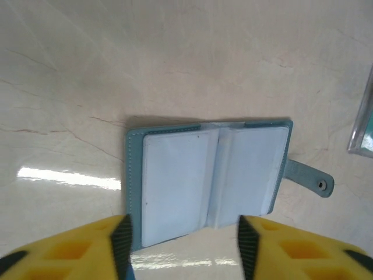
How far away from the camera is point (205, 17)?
0.152m

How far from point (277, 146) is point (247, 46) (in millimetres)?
92

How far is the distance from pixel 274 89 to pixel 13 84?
18.7 cm

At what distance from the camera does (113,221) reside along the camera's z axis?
80 mm

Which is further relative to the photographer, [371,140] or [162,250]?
[371,140]

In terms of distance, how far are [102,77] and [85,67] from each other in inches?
0.43

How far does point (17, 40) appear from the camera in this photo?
118 mm

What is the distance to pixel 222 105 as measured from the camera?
18.2 centimetres

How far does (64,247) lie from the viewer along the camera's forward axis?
0.225ft

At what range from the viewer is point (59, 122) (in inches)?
5.48

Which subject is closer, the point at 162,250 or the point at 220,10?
the point at 220,10

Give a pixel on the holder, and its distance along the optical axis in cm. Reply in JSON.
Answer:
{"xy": [206, 180], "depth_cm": 18.8}

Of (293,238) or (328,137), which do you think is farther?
(328,137)

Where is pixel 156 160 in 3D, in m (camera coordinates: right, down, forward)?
(-0.019, 0.014, 0.162)

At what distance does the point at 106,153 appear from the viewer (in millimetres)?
158

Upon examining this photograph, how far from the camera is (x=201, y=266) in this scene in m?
0.241

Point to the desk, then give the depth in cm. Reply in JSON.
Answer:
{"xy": [175, 58], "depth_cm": 15.4}

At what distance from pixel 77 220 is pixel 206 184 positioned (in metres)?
0.102

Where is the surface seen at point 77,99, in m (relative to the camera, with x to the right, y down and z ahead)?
(-0.065, -0.025, 0.139)
